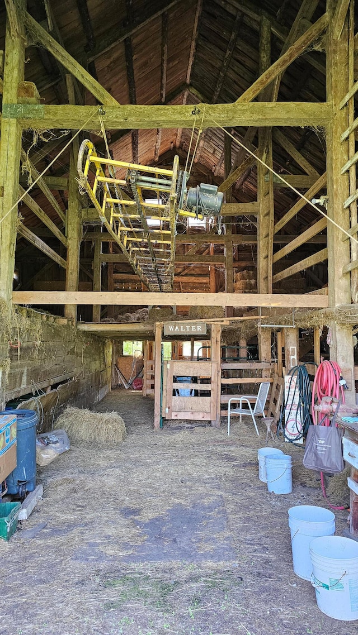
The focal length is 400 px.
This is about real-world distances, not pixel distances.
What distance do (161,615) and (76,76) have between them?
18.9 feet

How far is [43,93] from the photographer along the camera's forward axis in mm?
7285

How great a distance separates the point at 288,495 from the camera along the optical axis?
435 cm

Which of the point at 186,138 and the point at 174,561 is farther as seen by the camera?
the point at 186,138

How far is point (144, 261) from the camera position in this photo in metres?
8.02

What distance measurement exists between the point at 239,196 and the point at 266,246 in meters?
6.05

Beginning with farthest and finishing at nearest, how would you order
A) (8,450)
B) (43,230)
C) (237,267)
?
(237,267) > (43,230) > (8,450)

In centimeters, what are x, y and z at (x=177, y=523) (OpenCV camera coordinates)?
(-2, 194, 375)

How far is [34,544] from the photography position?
3.31 meters

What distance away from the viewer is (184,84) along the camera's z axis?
1170cm

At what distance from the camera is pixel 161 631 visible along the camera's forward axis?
2275mm

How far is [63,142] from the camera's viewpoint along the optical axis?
8.38 meters

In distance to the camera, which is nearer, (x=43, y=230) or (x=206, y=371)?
(x=206, y=371)

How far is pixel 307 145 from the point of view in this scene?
847 centimetres

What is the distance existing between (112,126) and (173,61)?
238 inches

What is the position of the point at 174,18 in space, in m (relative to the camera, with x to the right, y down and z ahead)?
(-0.09, -6.28, 8.33)

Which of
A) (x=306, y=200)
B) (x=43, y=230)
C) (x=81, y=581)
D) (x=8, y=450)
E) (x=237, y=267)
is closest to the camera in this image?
(x=81, y=581)

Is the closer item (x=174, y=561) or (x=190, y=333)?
(x=174, y=561)

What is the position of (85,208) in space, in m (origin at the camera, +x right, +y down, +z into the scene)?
(-2.12, -2.49, 9.03)

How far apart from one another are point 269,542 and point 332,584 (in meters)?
1.04

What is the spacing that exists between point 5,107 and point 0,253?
1.93 metres

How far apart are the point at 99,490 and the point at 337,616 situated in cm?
294

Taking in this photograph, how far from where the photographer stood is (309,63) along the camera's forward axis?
22.5ft
